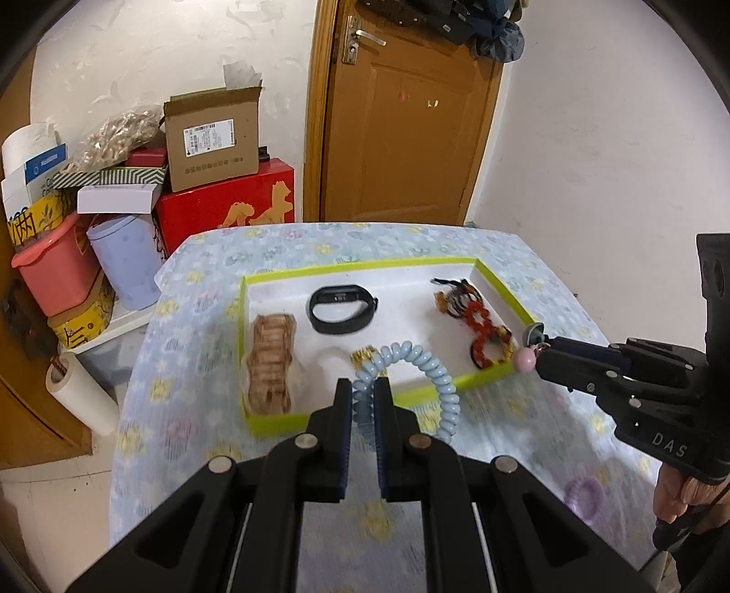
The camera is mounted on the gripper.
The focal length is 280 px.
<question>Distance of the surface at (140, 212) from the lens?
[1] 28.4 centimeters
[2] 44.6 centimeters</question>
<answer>[2] 44.6 centimeters</answer>
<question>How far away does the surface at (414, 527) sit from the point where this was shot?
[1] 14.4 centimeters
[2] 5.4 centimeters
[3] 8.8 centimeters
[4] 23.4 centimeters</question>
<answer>[1] 14.4 centimeters</answer>
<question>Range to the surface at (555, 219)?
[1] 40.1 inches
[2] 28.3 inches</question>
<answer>[1] 40.1 inches</answer>
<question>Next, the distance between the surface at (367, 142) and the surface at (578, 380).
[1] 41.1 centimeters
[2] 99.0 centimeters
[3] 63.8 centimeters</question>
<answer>[2] 99.0 centimeters</answer>
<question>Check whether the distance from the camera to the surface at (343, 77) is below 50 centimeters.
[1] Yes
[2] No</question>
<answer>[2] No</answer>
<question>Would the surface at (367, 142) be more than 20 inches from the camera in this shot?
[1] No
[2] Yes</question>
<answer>[2] Yes</answer>
